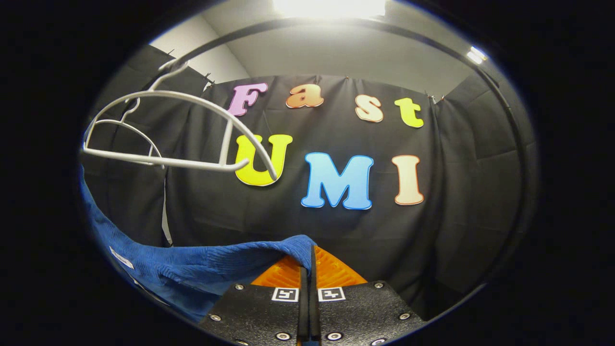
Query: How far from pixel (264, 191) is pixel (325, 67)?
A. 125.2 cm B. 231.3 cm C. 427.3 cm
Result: B
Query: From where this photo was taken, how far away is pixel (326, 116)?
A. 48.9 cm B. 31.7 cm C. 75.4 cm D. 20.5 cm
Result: C
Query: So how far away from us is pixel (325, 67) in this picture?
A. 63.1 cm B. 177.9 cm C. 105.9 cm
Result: B
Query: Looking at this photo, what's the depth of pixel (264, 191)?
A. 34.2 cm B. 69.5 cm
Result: B
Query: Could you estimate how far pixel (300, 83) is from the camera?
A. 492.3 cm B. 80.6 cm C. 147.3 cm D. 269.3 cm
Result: B
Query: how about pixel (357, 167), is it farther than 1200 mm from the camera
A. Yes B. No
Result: B
